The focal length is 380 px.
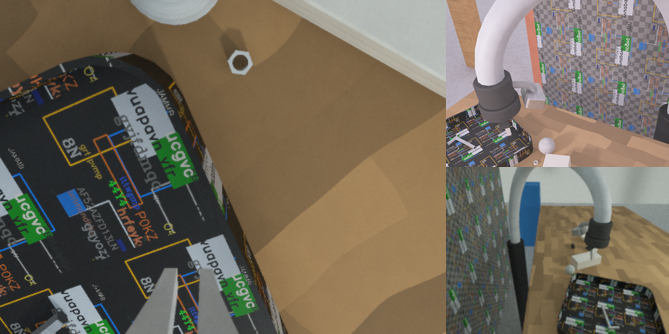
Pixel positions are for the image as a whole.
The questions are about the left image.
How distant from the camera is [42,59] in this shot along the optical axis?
0.17 metres

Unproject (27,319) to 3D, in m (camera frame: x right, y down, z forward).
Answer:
(-0.112, 0.088, 0.214)

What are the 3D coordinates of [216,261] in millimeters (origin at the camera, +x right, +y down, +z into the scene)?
(-3, 50, 202)

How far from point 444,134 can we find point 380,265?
0.247 ft

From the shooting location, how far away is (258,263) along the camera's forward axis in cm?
20.6

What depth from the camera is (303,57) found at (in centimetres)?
17.0

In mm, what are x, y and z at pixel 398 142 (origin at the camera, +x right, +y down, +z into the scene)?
(83, -12, 184)

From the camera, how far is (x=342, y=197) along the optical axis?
19.3cm

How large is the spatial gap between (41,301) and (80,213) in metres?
0.06

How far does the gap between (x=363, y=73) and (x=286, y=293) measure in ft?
0.40

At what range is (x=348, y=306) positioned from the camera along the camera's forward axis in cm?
21.6

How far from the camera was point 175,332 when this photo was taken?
218 mm

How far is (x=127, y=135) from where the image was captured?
0.18 m

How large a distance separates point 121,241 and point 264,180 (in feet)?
0.27

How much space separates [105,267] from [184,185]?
6.5 cm

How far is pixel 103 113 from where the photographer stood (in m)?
0.17

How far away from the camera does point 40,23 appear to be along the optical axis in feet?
0.54
